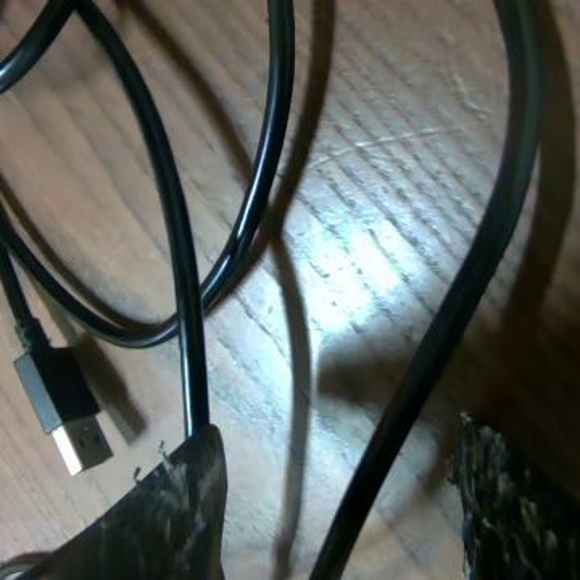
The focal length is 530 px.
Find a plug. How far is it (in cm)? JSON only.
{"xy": [53, 381], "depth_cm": 13.4}
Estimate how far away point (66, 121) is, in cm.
12.6
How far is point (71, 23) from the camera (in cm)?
11.9
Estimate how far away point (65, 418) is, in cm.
13.1
